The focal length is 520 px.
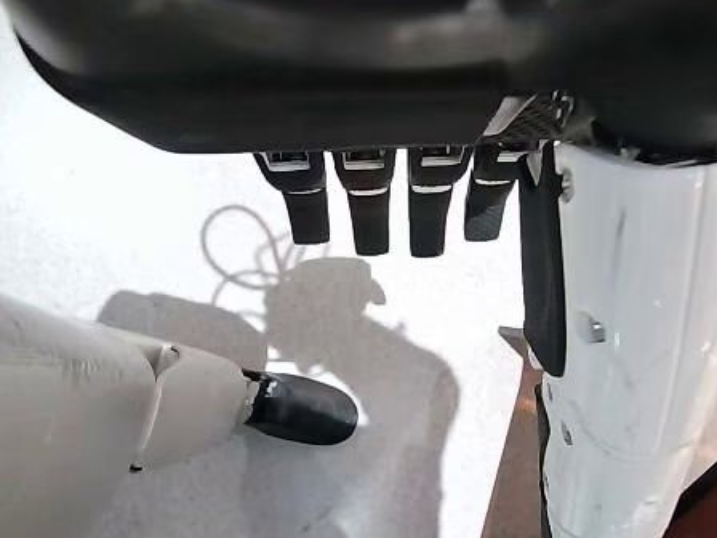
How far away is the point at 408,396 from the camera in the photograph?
0.48 metres

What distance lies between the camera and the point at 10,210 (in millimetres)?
475

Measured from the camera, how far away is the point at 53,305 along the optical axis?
460 millimetres

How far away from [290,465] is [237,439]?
0.167 feet

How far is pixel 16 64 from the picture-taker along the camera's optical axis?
0.51 meters

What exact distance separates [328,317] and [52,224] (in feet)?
0.83

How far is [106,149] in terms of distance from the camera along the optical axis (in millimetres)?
495

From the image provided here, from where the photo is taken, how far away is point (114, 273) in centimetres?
47.2

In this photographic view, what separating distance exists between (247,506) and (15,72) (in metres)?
0.45

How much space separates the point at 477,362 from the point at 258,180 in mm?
276

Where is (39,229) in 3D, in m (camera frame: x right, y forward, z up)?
(-0.277, 0.473, 0.034)

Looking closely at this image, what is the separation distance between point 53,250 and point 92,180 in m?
0.07

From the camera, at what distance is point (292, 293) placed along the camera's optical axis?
0.48 metres

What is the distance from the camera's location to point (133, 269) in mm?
474

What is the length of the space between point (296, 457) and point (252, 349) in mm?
103

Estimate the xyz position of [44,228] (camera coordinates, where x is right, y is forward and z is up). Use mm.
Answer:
(-273, 474, 35)

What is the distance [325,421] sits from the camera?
0.43 meters

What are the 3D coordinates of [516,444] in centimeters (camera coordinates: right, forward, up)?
(15.1, 47.8, -16.8)
